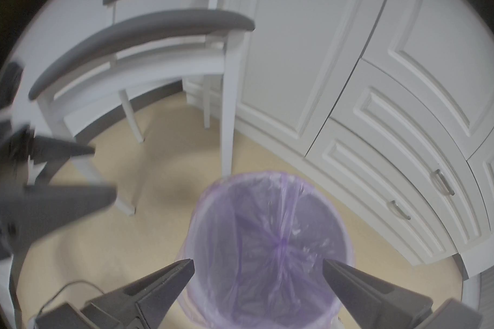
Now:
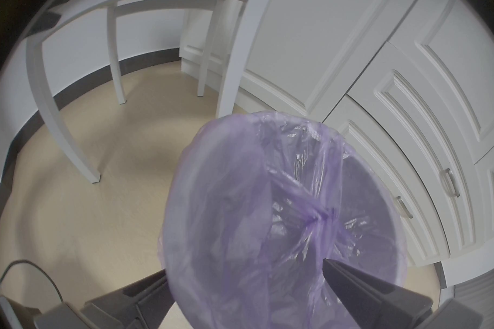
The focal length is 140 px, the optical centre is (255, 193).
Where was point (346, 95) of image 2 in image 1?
[329, 117]
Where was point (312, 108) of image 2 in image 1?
[303, 132]
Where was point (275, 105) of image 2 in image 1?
[271, 131]
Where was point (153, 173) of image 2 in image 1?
[179, 204]
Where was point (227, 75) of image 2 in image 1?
[222, 134]
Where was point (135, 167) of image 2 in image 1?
[163, 200]
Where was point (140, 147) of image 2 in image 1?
[164, 182]
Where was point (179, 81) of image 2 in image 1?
[186, 115]
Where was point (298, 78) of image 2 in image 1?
[286, 107]
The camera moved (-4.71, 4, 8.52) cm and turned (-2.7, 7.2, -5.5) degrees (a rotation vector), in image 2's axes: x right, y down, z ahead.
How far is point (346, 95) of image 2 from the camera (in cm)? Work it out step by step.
Match in image 1: (329, 117)
Lens distortion: too large to triangulate
Depth by eye ≈ 28.1 cm
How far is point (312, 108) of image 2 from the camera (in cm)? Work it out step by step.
Match in image 1: (303, 132)
Lens distortion: too large to triangulate
Depth by eye ≈ 36.6 cm
